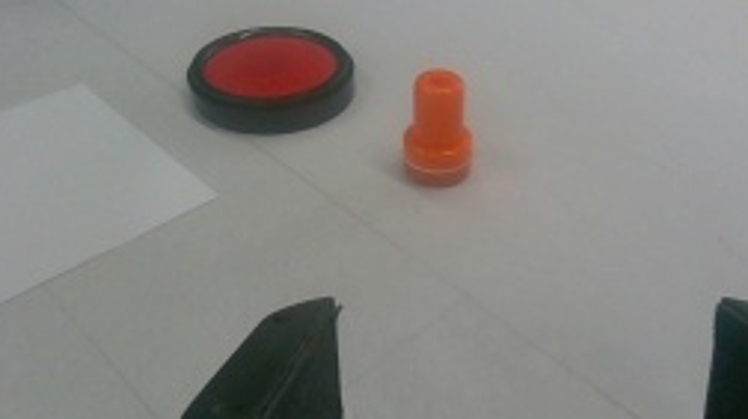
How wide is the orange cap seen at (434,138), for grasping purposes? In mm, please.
19 millimetres
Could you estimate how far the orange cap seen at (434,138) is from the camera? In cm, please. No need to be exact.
23 centimetres
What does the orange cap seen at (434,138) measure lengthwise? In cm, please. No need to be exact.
4 centimetres
